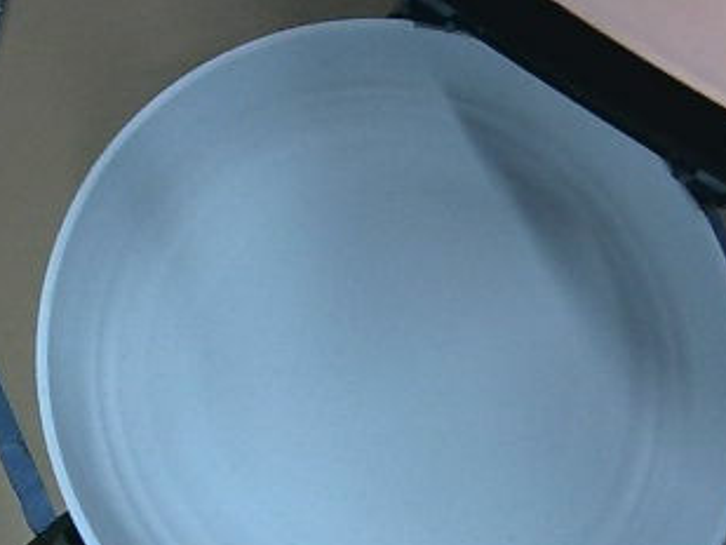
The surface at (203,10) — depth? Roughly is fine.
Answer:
Looks like 36 cm.
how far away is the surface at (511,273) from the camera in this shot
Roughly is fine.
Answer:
The depth is 34 cm.
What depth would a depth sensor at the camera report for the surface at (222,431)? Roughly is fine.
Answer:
About 33 cm from the camera.
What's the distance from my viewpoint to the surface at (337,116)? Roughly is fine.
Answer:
The depth is 34 cm.
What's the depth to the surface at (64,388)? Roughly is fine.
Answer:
Maybe 30 cm.
